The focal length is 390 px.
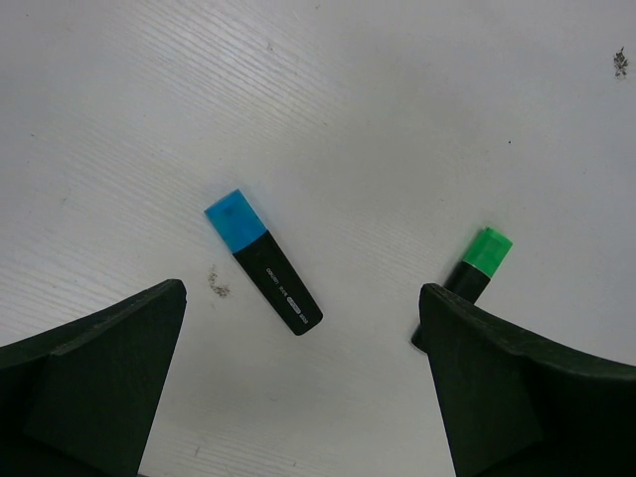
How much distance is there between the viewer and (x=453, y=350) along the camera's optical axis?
0.11m

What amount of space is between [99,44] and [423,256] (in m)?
0.25

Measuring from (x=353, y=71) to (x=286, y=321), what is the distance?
0.17 metres

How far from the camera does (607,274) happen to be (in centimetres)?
33.3

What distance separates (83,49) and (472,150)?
0.26 meters

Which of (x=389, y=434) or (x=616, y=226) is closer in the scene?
(x=389, y=434)

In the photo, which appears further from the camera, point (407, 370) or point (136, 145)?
point (407, 370)

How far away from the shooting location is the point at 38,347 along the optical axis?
8.2 centimetres

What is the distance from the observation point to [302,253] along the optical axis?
266 millimetres

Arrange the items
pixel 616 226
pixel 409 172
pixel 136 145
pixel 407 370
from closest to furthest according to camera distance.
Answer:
pixel 136 145, pixel 409 172, pixel 407 370, pixel 616 226

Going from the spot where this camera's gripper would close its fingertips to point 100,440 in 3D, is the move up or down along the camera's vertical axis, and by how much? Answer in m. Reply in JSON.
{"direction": "down", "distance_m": 0.031}

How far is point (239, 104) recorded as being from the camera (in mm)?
244

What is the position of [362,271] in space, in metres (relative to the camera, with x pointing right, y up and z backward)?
(0.034, -0.019, -0.278)

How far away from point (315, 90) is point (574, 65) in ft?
0.69

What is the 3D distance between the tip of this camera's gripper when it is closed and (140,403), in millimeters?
65

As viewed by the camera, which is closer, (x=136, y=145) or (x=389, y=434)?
(x=136, y=145)

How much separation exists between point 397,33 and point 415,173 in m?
0.10

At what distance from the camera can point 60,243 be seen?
231 mm

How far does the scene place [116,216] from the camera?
236 mm

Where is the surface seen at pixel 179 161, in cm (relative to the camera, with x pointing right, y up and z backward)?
(-8.4, 5.2, -24.0)

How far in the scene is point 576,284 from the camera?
32.6 centimetres

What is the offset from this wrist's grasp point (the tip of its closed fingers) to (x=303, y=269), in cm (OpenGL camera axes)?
(-0.2, 0.0, -11.8)

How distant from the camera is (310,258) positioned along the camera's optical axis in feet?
0.88

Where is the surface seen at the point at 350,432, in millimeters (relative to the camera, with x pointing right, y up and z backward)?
(27, -143, -294)

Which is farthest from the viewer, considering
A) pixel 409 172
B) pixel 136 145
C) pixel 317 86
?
pixel 409 172

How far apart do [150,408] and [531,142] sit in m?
0.31

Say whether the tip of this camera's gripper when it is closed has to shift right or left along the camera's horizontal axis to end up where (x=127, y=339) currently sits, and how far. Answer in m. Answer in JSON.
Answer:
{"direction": "left", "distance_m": 0.045}
